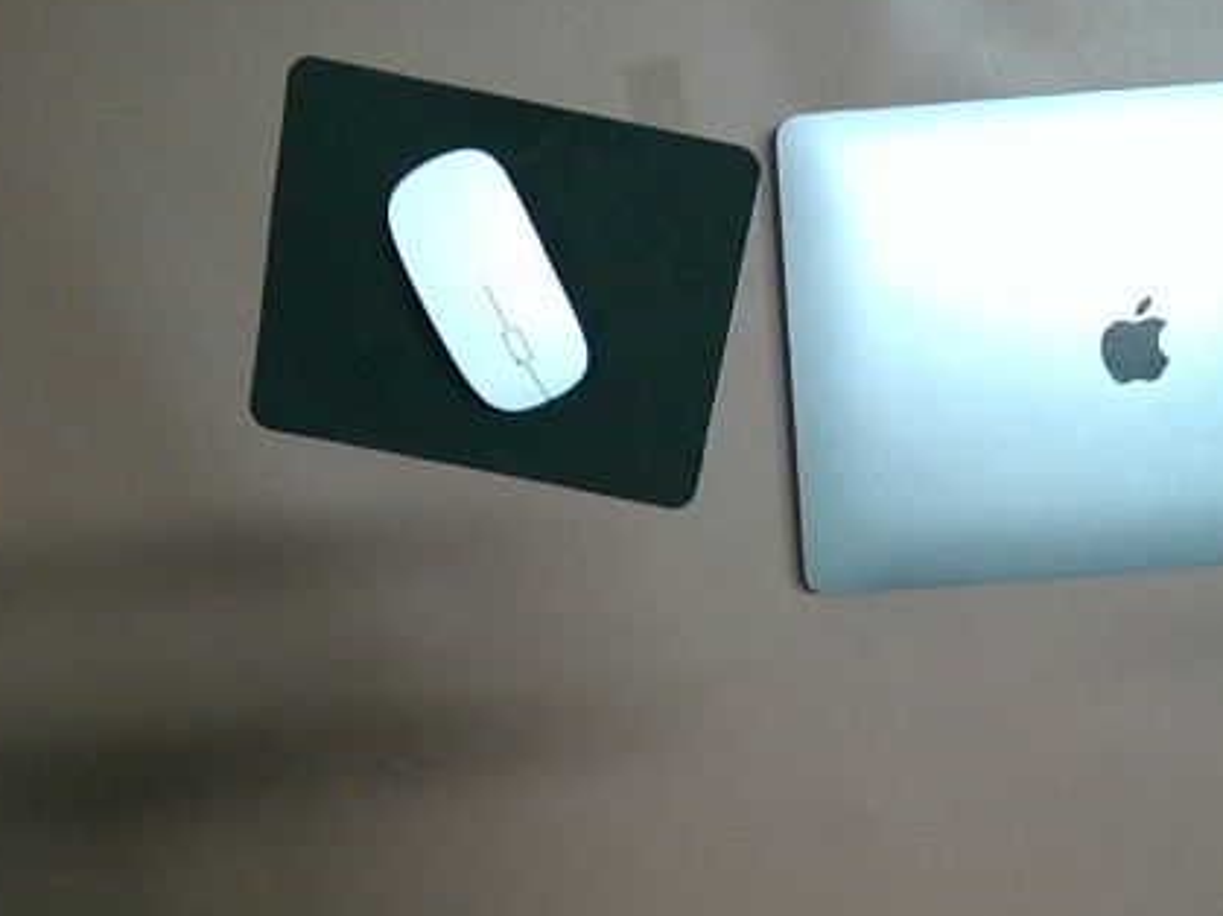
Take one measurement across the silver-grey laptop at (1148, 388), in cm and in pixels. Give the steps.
Physical span ≈ 20.9 cm
Edge pixels: (1125, 92), (1163, 566)
Span in the image = √((1163 − 1125)² + (566 − 92)²) = 476 px
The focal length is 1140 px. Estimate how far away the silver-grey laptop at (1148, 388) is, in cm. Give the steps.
Depth = focal length × physical span / span in the image = 1140 × 20.9 / 476 = 50.1 cm
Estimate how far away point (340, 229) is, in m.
0.494
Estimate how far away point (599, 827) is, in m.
0.562
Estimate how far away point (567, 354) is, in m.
0.493
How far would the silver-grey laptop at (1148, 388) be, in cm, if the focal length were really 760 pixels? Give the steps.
Depth = focal length × physical span / span in the image = 760 × 20.9 / 476 = 33.4 cm
